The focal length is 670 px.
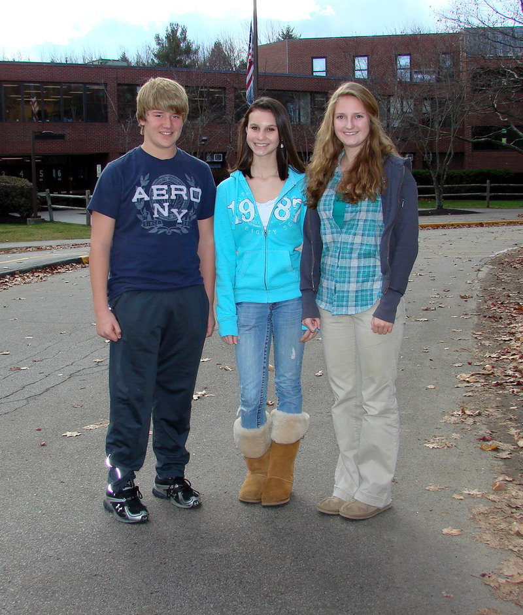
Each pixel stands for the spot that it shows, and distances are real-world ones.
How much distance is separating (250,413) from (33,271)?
11.3 meters

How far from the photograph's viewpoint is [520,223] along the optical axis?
84.4 feet

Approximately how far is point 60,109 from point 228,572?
141ft

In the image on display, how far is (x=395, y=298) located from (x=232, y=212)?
3.22ft

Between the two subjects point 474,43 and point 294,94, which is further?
point 294,94

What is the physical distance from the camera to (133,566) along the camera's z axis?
309 centimetres

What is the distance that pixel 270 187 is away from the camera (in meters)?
3.66

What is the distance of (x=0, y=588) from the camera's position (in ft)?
9.53

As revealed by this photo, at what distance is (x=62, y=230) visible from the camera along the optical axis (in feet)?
79.6

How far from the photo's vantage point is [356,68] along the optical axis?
128 ft

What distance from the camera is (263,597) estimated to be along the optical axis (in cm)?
284

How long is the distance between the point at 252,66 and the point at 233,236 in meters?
14.2

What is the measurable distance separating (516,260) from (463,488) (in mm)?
11335

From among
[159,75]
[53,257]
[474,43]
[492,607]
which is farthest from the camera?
[159,75]

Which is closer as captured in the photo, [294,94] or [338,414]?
[338,414]

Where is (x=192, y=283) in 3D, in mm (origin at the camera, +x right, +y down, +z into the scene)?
(-370, -128, 3615)

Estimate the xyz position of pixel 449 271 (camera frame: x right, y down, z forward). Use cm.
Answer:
(363, -70, 1302)

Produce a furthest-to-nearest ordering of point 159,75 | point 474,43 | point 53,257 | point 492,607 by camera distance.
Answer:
point 159,75, point 474,43, point 53,257, point 492,607

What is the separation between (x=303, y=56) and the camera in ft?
164

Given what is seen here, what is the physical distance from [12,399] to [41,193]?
105 feet

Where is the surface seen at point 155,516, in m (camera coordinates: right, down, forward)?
(-0.56, 1.11, 3.59)

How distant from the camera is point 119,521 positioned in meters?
3.52

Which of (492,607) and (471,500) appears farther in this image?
(471,500)
